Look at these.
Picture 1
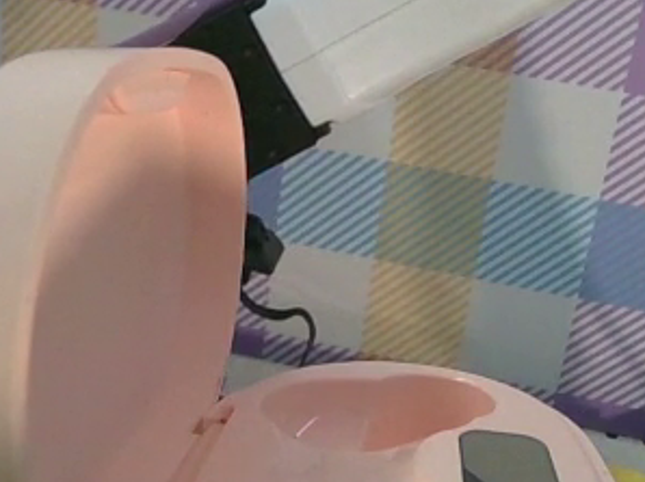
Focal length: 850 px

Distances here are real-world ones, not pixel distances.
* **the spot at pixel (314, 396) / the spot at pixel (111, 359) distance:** 26 mm
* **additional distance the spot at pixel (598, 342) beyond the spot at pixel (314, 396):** 616 mm
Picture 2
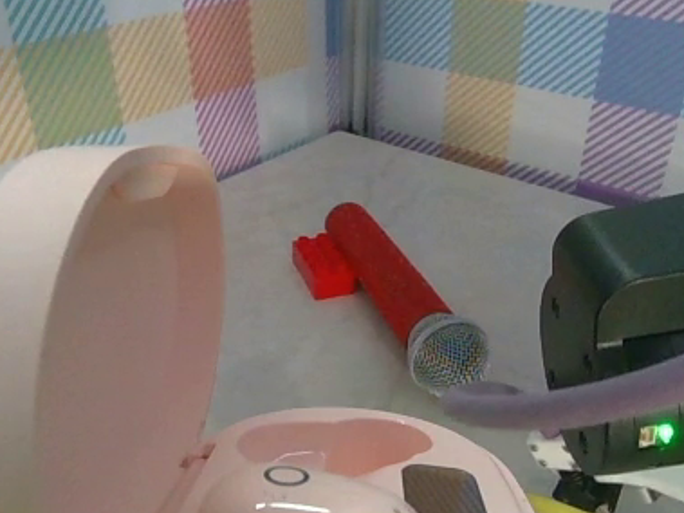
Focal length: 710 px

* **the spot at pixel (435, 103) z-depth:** 865 mm
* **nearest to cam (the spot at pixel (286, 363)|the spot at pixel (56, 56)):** The spot at pixel (286, 363)
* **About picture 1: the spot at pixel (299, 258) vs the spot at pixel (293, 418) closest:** The spot at pixel (293, 418)
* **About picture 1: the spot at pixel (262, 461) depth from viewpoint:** 73 mm
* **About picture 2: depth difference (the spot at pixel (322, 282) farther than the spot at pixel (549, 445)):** 256 mm
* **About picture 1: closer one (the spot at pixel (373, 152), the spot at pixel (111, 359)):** The spot at pixel (111, 359)
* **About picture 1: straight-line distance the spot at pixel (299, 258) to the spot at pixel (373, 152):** 117 mm
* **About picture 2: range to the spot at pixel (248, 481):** 63 mm
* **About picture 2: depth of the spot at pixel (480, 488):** 77 mm
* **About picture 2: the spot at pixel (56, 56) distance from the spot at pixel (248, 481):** 594 mm
